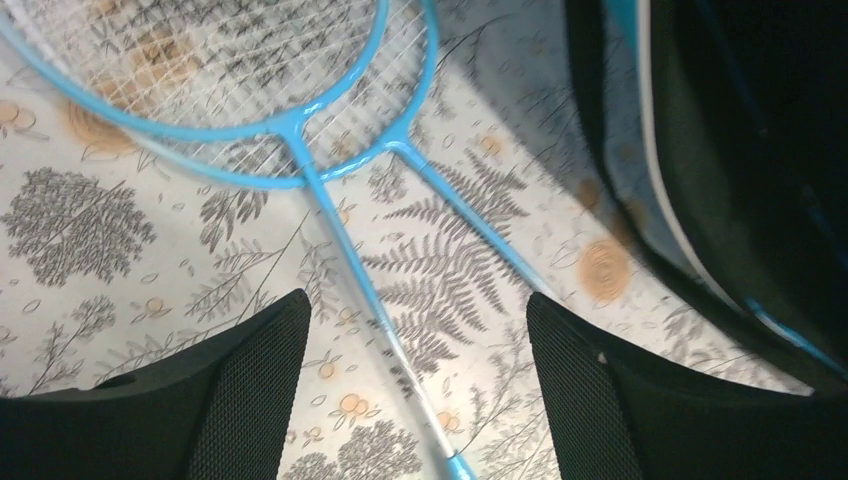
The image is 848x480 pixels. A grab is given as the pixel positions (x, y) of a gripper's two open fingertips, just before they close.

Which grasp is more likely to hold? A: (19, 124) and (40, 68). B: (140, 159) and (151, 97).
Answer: B

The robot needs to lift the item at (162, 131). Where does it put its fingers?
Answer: [[139, 155], [154, 102]]

